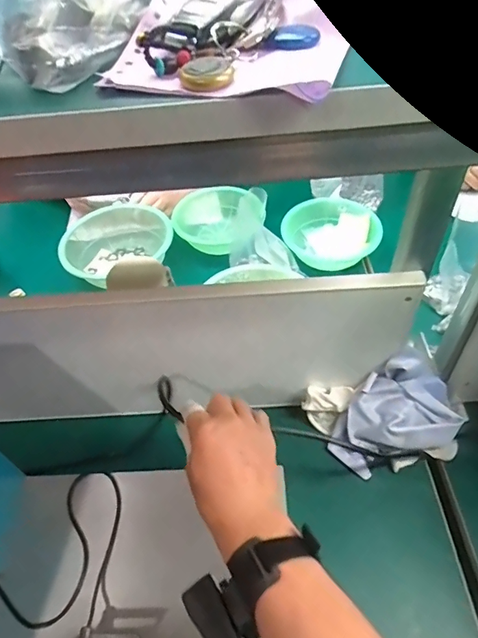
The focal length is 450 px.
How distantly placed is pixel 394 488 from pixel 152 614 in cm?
29.6

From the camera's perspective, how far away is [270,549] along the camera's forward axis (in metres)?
0.32

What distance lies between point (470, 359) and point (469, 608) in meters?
0.26

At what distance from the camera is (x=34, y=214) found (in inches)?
34.71

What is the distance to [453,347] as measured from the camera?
53.7cm

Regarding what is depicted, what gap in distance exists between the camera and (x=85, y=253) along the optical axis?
0.80 metres

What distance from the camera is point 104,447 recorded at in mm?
576

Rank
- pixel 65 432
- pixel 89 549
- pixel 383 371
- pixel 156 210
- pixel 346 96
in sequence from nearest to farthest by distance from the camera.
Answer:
1. pixel 346 96
2. pixel 89 549
3. pixel 383 371
4. pixel 65 432
5. pixel 156 210

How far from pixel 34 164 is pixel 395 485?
50.1 cm

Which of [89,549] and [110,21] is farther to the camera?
[89,549]

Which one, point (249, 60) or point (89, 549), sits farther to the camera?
point (89, 549)

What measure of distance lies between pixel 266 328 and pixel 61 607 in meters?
0.36

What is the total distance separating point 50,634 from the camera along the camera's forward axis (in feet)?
1.43

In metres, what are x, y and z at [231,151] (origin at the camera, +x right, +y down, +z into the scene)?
(-0.004, -0.088, 0.236)

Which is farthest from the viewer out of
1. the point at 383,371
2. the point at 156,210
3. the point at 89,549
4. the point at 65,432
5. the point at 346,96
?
the point at 156,210

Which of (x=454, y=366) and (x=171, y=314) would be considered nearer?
(x=171, y=314)

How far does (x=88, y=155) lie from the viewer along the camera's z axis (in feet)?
0.76

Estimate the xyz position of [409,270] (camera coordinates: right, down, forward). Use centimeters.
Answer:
(16.8, -4.8, 44.6)

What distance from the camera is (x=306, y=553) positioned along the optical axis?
0.33m

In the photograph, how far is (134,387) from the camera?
58.7 cm

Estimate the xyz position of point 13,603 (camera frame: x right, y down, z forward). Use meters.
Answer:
(-0.226, 0.284, 0.452)

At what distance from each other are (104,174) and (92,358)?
13.62 inches

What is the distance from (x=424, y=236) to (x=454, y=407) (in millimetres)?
271
